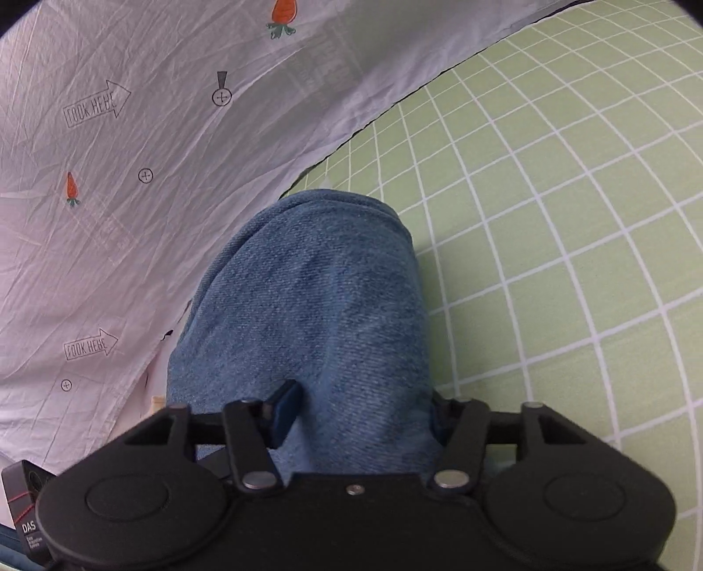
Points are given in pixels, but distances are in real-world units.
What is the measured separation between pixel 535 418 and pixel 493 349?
7.8 cm

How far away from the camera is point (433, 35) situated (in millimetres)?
265

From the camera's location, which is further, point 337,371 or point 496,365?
point 496,365

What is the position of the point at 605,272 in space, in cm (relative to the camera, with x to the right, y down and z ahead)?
(11.6, -1.6, 12.1)

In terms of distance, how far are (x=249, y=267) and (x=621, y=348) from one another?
0.573 ft

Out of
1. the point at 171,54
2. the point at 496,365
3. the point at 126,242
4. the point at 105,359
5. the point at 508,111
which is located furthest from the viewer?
the point at 105,359

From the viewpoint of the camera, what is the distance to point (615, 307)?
11.3cm

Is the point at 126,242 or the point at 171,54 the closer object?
the point at 171,54

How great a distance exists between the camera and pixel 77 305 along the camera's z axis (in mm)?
509

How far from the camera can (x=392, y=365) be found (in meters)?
0.102

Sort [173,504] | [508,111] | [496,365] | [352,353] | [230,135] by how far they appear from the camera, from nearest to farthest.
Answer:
[173,504] < [352,353] < [496,365] < [508,111] < [230,135]

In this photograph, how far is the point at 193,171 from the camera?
422mm

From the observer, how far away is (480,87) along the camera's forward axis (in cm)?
22.8

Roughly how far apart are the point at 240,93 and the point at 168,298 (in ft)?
1.423

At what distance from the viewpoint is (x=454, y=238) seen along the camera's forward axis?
0.632ft

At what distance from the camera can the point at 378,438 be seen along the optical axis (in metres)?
0.094

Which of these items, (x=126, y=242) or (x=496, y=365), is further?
(x=126, y=242)

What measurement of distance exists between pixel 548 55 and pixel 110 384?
943 millimetres

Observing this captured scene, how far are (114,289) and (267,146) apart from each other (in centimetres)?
44.1

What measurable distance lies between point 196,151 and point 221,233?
0.492 feet

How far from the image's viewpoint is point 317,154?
1.281 feet

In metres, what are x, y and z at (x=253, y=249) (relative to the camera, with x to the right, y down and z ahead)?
(-0.051, -0.027, 0.151)

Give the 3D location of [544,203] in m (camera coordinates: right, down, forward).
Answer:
(0.105, -0.057, 0.156)
